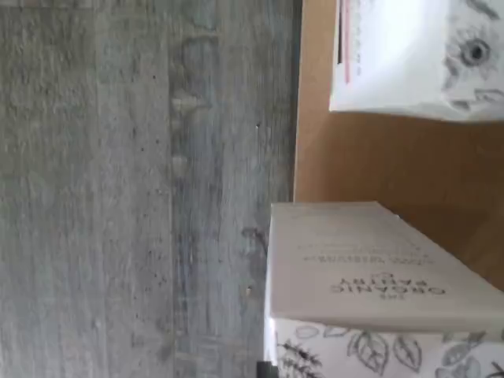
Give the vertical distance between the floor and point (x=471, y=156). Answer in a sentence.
It's 7.6 centimeters up.
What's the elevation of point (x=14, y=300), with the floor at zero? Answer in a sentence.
Its height is 0.0 centimeters.
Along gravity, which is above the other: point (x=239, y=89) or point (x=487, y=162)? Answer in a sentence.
Point (x=487, y=162) is higher.
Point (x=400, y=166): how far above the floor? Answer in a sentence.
Its height is 7.4 centimeters.
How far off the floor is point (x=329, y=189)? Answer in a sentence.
Its height is 7.1 centimeters.
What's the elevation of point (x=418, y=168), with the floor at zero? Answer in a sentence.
It's 7.4 centimeters up.
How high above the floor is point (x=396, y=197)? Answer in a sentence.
Its height is 7.4 centimeters.
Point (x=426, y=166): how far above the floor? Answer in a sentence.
It's 7.5 centimeters up.
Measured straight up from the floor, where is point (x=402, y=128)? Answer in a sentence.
It's 7.3 centimeters up.
